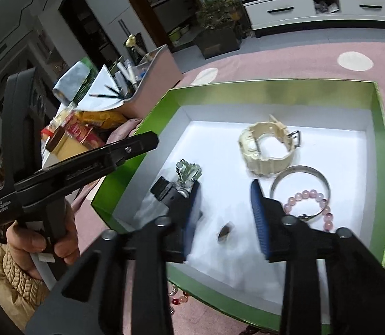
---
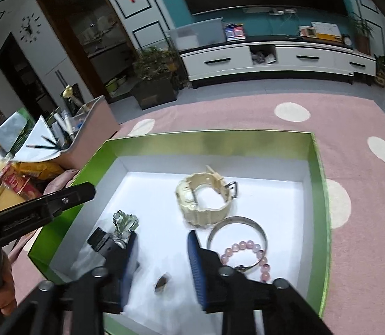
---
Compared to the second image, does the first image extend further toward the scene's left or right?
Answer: left
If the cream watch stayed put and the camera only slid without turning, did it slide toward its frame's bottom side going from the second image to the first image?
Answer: yes
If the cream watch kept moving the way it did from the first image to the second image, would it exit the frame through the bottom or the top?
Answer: the bottom
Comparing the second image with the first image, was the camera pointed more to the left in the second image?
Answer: no
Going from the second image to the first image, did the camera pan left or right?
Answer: left
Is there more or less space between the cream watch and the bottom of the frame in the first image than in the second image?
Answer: more
